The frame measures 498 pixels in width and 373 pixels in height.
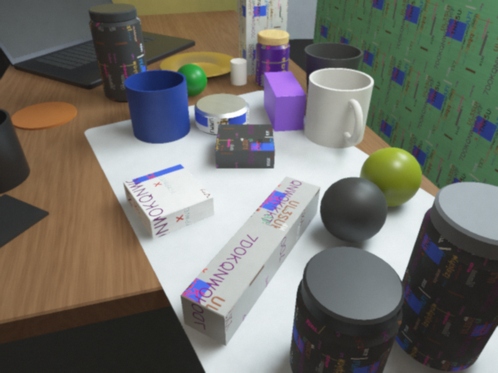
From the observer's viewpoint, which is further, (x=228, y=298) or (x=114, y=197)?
(x=114, y=197)

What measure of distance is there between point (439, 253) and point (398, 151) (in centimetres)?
20.4

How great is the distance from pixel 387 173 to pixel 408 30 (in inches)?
26.87

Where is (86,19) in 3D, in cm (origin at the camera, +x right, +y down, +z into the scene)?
(-40.1, -41.4, 97.7)

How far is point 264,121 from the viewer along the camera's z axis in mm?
638

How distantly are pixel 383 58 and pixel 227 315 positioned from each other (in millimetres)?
963

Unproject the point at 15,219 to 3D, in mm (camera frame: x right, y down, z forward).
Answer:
(-257, 36, 434)

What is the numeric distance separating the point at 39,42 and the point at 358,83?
71.1 cm

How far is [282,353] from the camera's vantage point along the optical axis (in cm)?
30.9

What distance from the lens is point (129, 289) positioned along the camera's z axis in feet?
1.184

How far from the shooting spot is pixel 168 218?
0.410 metres

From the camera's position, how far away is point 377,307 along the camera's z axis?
9.00 inches

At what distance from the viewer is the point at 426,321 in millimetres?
275

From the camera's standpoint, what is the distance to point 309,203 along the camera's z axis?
0.407m

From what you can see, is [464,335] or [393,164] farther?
[393,164]

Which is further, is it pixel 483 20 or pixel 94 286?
pixel 483 20

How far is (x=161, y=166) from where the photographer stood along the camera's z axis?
1.733 feet

